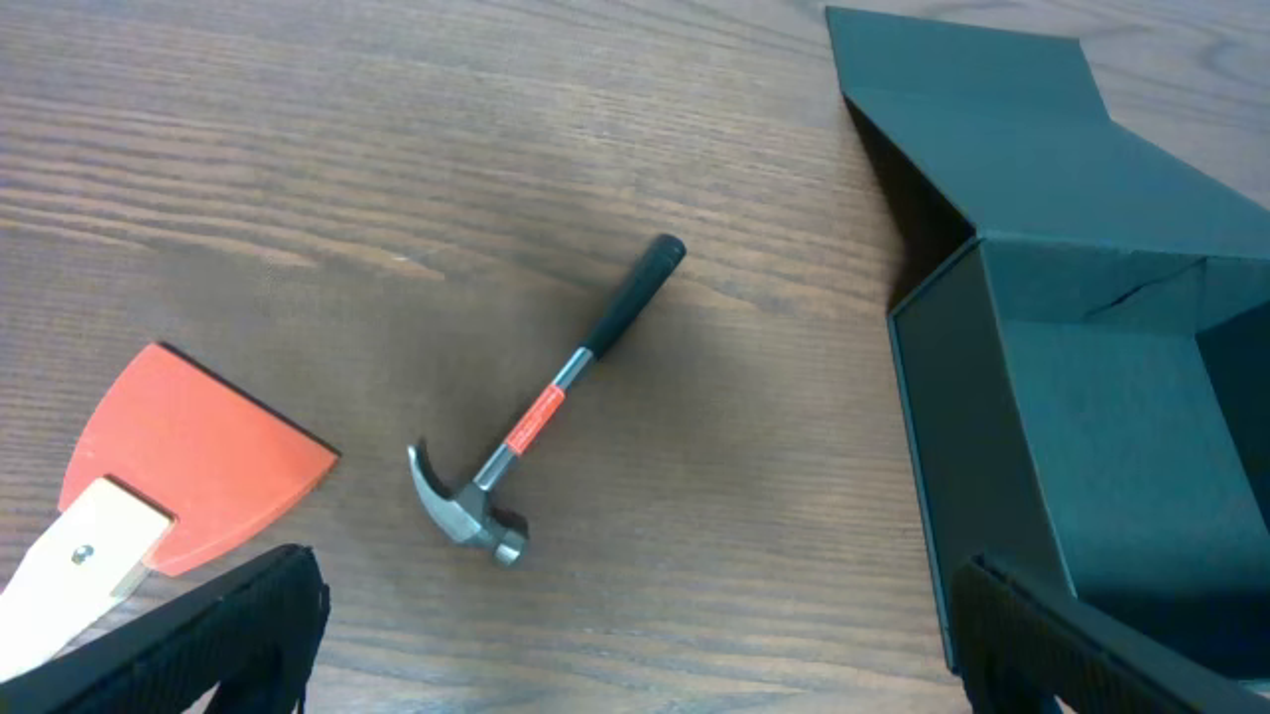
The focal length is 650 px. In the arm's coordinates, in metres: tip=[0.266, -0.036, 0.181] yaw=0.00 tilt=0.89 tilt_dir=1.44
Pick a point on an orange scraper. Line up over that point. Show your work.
Orange scraper: at (191, 467)
Going straight down, the gripper lands at: (558, 625)
Error right in the image ≈ -0.153 m
Error up in the image ≈ 0.057 m
Image right, in the arm's axes = (cos(yaw), sin(yaw)) = (cos(0.00), sin(0.00)) = (1.000, 0.000)
Image up, in the arm's axes = (-sin(yaw), cos(yaw)) = (0.000, 1.000)
Move = error right × image right + error up × image up = -0.153 × (1.000, 0.000) + 0.057 × (0.000, 1.000) = (-0.153, 0.057) m
Target = tip + move = (0.266, -0.036) + (-0.153, 0.057) = (0.113, 0.021) m
Distance to move = √((-0.153)² + 0.057²) = 0.163 m
Lined up to begin with (within 0.02 m)? 0.163 ≥ 0.02, so no
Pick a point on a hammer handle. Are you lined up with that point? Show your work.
Hammer handle: at (667, 250)
Going straight down, the gripper lands at: (558, 625)
Error right in the image ≈ 0.045 m
Error up in the image ≈ 0.184 m
Image right, in the arm's axes = (cos(yaw), sin(yaw)) = (cos(0.00), sin(0.00)) = (1.000, 0.000)
Image up, in the arm's axes = (-sin(yaw), cos(yaw)) = (0.000, 1.000)
Move = error right × image right + error up × image up = 0.045 × (1.000, 0.000) + 0.184 × (0.000, 1.000) = (0.045, 0.184) m
Target = tip + move = (0.266, -0.036) + (0.045, 0.184) = (0.311, 0.148) m
Distance to move = √(0.045² + 0.184²) = 0.189 m
Lined up (within 0.02 m)? 0.189 ≥ 0.02, so no
